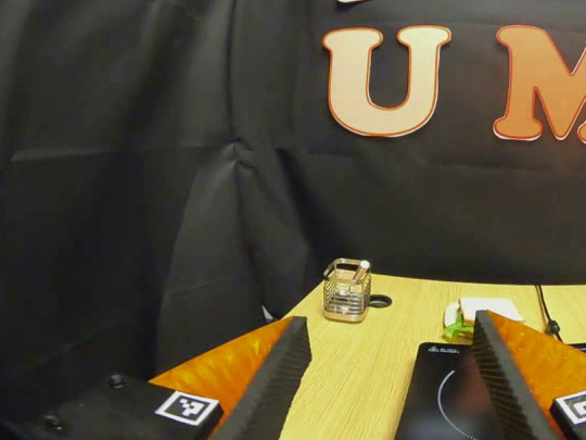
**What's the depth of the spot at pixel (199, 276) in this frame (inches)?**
34.3

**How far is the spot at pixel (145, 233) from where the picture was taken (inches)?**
29.2

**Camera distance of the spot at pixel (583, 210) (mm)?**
614

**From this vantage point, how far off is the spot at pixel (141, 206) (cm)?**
72.7

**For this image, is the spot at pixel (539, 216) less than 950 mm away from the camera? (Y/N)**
Y

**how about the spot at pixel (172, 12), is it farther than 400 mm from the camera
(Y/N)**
Y

